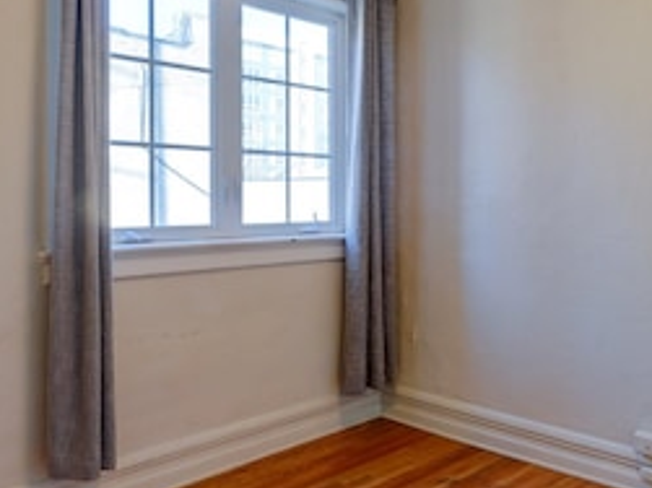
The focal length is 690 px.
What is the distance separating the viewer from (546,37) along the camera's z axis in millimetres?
2656

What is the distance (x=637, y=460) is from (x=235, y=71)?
7.26ft

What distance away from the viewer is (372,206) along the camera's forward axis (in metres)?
3.22

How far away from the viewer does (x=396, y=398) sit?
3444mm

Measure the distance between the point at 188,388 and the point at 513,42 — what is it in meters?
1.91

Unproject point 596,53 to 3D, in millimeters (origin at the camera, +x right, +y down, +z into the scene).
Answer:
(1061, -748, 2486)

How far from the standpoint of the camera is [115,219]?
271cm

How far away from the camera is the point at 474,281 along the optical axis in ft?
9.97

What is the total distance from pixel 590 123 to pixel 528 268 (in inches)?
26.2

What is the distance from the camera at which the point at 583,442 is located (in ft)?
8.59

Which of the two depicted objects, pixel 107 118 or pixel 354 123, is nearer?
pixel 107 118

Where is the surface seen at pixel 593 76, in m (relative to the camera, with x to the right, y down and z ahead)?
(1.06, -0.66, 2.50)

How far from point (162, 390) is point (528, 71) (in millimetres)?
1904

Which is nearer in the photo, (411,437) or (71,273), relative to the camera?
(71,273)

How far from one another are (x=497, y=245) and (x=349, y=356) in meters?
0.87

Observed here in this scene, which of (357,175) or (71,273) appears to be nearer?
(71,273)

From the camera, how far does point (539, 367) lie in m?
2.79

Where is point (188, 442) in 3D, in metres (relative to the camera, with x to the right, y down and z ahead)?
(-0.48, 0.75, 2.85)

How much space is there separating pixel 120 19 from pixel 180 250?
0.88 m

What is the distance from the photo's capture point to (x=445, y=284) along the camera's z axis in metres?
3.18

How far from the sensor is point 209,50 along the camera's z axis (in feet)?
9.49
